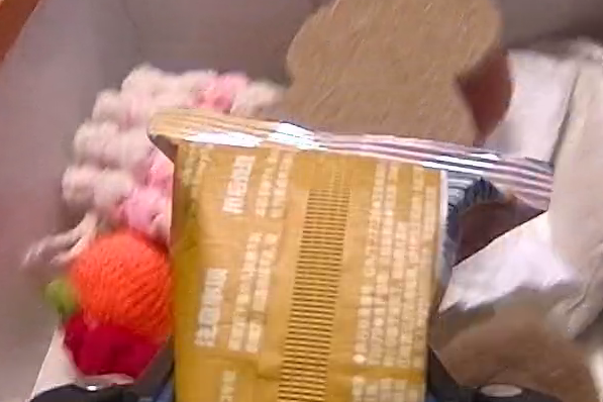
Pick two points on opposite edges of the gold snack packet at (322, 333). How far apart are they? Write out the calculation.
Real size: about 3.8 cm
Edges: (174, 333), (426, 333)
Size in pixels = 426 - 174 = 252 px
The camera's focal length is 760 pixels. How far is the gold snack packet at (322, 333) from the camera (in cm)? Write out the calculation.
Distance from the camera = focal length * real size / size in pixels = 760 * 3.8 / 252 = 11.5 cm
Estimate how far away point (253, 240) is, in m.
0.12
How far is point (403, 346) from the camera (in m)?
0.11
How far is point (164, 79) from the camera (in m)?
0.29
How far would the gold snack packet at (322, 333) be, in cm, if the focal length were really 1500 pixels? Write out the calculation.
Distance from the camera = focal length * real size / size in pixels = 1500 * 3.8 / 252 = 22.6 cm
